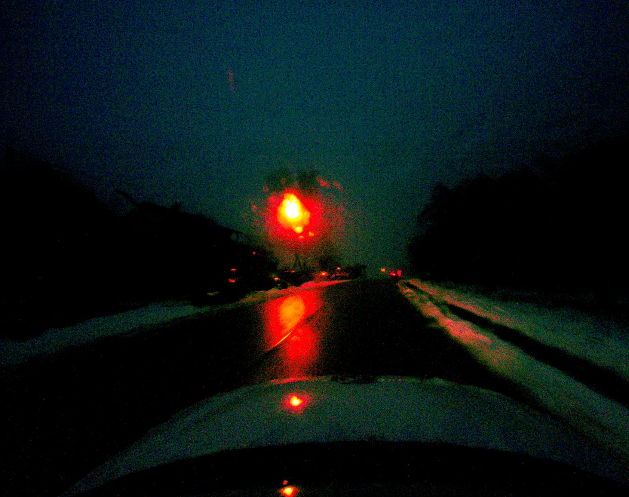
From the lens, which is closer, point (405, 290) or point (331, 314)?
point (331, 314)

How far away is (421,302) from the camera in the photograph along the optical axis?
10.8 meters

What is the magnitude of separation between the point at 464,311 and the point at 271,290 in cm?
1257

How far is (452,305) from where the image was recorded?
987 cm

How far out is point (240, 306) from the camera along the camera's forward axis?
1194cm

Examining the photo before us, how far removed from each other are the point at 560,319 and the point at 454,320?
8.42 feet

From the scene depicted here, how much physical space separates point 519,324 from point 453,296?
6.09 m

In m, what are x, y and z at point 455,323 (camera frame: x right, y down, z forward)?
(3.26, 1.72, 6.30)

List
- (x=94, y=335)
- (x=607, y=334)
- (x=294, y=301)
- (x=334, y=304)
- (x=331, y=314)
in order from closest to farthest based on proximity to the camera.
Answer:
1. (x=607, y=334)
2. (x=94, y=335)
3. (x=331, y=314)
4. (x=334, y=304)
5. (x=294, y=301)

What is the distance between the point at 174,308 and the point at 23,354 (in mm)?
5110

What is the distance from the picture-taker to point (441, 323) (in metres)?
6.69

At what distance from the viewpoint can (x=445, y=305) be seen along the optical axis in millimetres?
10122

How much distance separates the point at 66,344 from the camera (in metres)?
5.96

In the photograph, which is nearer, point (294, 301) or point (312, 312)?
point (312, 312)

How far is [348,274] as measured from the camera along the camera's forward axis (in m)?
48.2

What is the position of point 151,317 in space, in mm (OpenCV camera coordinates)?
(-4567, 1978, 8832)

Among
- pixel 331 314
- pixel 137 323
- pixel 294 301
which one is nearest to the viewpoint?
pixel 137 323

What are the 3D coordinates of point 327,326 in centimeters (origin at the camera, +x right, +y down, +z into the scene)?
(36, 200, 747)

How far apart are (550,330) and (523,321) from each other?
986 mm

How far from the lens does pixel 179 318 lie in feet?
29.2

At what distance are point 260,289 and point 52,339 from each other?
14.3 m

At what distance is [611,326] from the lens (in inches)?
224

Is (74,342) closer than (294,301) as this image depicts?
Yes
